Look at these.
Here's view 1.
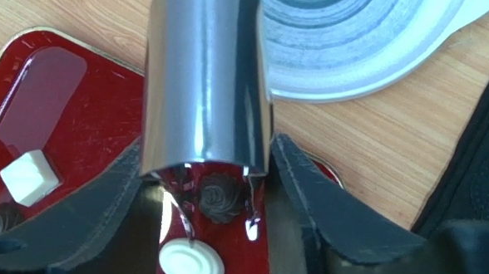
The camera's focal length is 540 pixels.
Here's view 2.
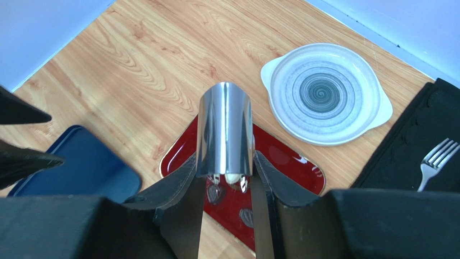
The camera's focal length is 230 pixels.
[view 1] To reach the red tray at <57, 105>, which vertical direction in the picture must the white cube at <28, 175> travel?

up

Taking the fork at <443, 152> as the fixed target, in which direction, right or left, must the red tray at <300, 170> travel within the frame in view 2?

right

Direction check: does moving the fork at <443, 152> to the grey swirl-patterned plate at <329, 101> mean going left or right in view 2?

left

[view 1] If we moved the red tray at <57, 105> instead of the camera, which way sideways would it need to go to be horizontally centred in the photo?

right

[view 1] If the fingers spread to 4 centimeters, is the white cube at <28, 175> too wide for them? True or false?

false

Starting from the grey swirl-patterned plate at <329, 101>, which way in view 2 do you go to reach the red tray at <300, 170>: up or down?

down

